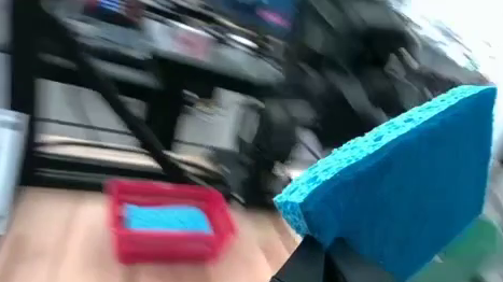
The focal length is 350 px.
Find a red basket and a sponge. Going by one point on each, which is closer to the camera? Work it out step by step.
Red basket: at (143, 247), depth ≈ 41.2 cm
Sponge: at (390, 195), depth ≈ 11.8 cm
Depths: 11.8 < 41.2
Closer to the camera: sponge
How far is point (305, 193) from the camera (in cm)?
9.9
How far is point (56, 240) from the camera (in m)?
0.419
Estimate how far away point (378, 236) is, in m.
0.119
